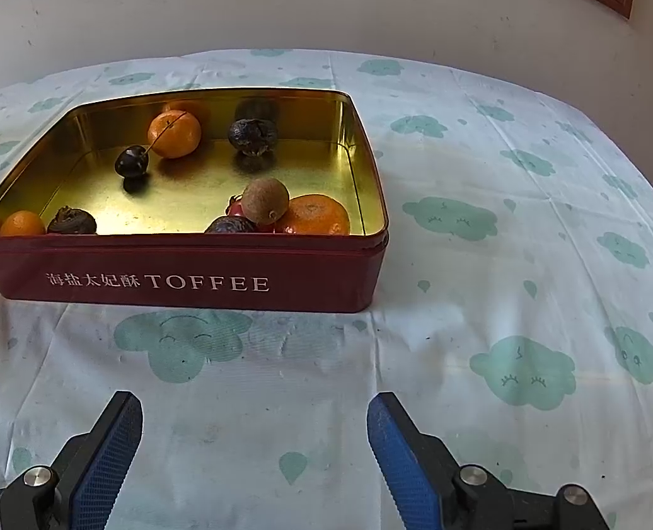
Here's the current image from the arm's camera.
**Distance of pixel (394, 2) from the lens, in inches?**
21.7

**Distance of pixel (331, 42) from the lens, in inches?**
23.9

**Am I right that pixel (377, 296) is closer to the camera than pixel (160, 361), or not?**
no

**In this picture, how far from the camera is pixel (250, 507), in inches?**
5.1

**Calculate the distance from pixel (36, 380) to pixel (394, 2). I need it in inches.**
27.8

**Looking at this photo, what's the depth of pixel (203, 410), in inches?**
6.1

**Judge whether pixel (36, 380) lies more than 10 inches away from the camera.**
no

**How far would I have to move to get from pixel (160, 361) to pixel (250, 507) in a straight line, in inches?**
3.2

